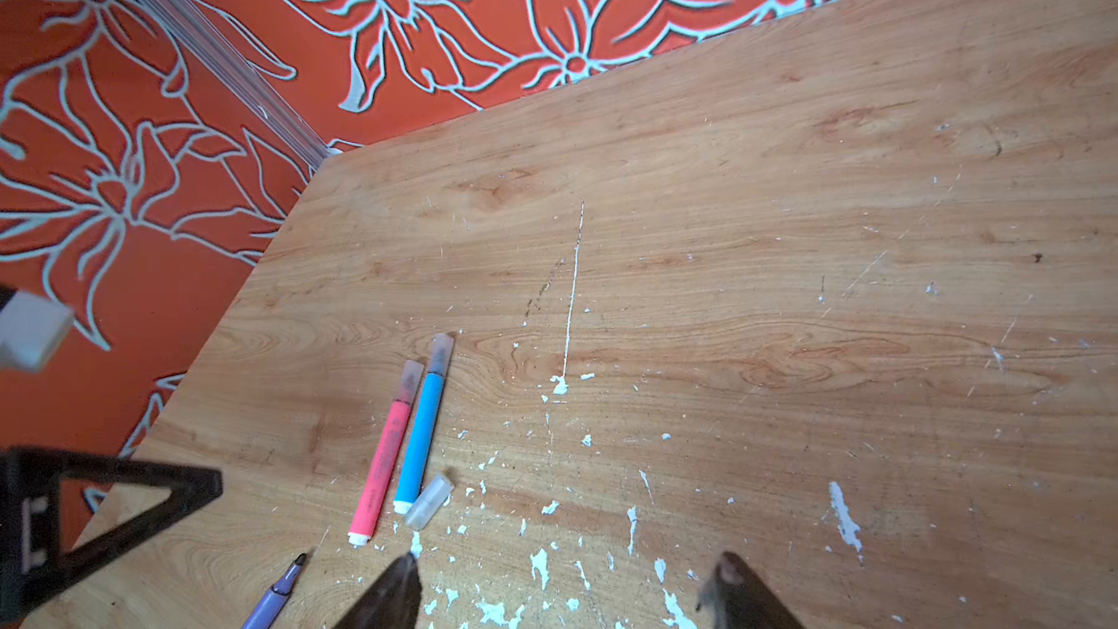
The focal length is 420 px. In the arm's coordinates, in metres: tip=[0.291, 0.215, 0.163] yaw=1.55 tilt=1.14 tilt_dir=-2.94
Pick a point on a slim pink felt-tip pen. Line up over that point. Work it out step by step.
Slim pink felt-tip pen: pixel (387, 452)
Where the gripper would land: (695, 615)
Gap right in the image ~ -0.213 m
Gap up in the image ~ 0.108 m
Image right, in the arm's axes = (cos(yaw), sin(yaw)) = (cos(1.55), sin(1.55)) = (0.021, 1.000)
Image up, in the arm's axes = (-sin(yaw), cos(yaw)) = (-1.000, 0.021)
Move = gap right * image right + gap up * image up = -0.213 * (0.021, 1.000) + 0.108 * (-1.000, 0.021) = (-0.112, -0.211) m
Goal = tip + move = (0.291, 0.215) + (-0.112, -0.211) = (0.179, 0.004) m
Length of the move = sqrt((-0.112)**2 + (-0.211)**2) = 0.239 m
Lined up already (within 0.02 m)? 0.239 >= 0.02, so no
